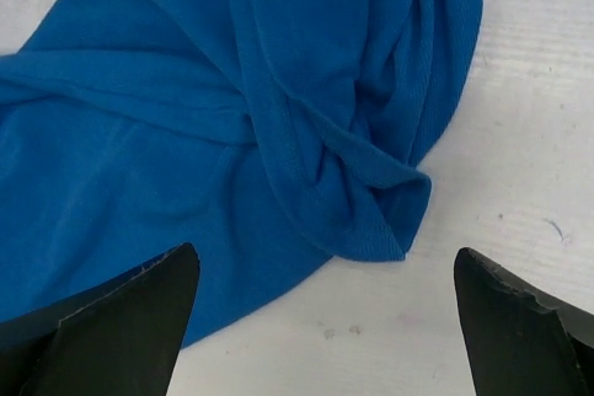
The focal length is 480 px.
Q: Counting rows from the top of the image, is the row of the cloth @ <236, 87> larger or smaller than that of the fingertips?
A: Smaller
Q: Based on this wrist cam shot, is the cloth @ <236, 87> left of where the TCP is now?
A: Yes
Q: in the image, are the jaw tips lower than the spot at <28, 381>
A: No
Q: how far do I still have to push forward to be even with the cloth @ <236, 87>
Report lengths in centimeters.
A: 10.7
